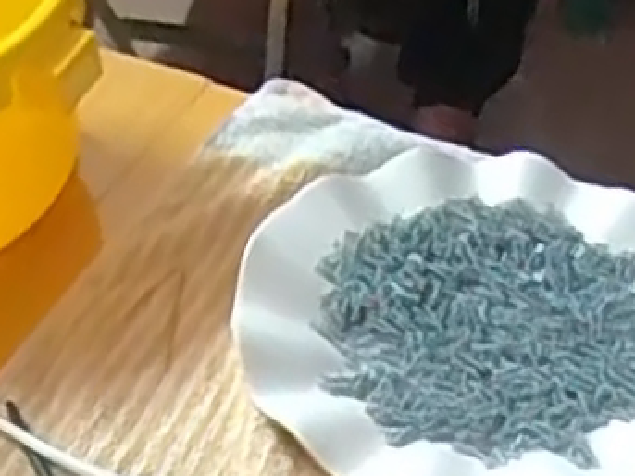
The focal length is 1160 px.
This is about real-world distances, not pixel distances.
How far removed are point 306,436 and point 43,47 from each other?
6.81 inches

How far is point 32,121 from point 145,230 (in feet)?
0.27

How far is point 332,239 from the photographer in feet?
1.57

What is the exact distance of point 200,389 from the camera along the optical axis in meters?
0.44

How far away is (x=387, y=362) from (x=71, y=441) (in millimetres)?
119

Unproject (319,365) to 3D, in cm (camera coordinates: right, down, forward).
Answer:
(0.1, 4.8, 43.5)

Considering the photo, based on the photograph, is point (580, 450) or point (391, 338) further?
point (391, 338)

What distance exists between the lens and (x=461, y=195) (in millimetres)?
501

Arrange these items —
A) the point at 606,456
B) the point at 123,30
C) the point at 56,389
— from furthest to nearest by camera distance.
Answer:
the point at 123,30 → the point at 56,389 → the point at 606,456

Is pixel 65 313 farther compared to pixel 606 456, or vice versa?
pixel 65 313

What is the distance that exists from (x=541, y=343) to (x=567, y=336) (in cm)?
1.1

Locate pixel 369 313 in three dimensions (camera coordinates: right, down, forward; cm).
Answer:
(2.0, 3.0, 45.4)

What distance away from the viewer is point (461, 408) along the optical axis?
0.42 metres

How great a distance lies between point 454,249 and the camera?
475 millimetres

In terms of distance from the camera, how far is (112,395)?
435 millimetres

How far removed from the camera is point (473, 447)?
0.41 metres

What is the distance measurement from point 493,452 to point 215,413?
0.343ft

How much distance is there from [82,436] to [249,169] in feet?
0.52

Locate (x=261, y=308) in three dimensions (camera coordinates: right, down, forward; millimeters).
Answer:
(-21, 27, 445)

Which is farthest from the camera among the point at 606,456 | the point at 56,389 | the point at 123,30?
the point at 123,30

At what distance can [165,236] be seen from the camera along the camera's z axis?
0.50 m

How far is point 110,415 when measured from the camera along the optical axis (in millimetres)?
428
